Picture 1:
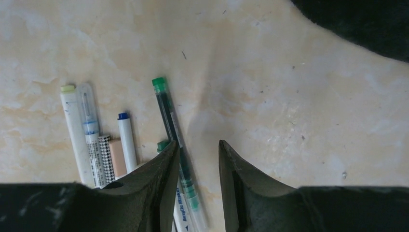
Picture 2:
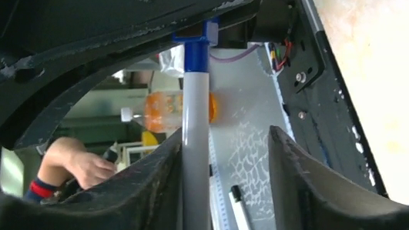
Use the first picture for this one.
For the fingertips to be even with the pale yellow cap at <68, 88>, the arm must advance 0.053 m.
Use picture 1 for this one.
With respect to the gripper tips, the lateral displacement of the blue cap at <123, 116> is 0.064 m left.
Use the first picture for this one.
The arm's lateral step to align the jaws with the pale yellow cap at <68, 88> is 0.113 m left.
